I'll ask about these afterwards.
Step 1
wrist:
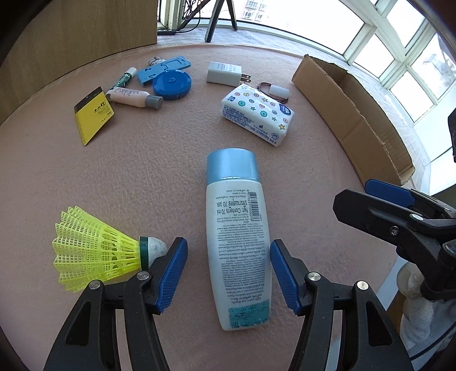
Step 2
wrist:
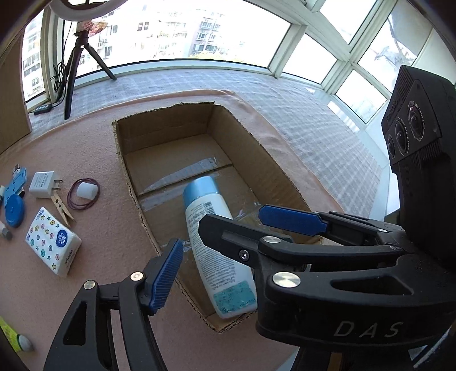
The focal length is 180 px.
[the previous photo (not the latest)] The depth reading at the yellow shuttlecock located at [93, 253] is 7.8 cm.
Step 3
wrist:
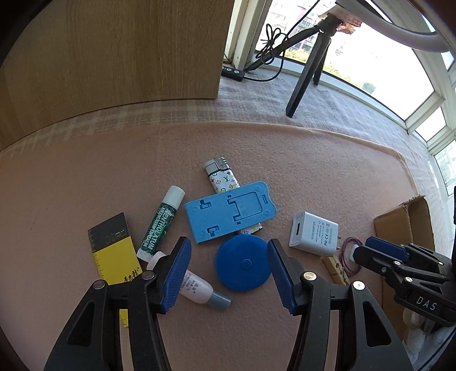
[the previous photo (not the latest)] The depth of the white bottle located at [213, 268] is 13.7 cm.
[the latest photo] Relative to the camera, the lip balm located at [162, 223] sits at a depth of 13.7 cm.
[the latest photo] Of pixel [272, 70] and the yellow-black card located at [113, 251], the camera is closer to the yellow-black card located at [113, 251].
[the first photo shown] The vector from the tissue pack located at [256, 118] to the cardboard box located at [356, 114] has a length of 15.0 cm.
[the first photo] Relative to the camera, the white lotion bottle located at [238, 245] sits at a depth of 11.4 cm.
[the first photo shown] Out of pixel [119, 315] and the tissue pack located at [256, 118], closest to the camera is pixel [119, 315].
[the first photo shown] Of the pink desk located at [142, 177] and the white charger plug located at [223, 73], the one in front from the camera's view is the pink desk.
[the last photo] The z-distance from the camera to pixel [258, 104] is 24.0 cm.
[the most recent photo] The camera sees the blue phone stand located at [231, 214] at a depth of 15.2 cm.
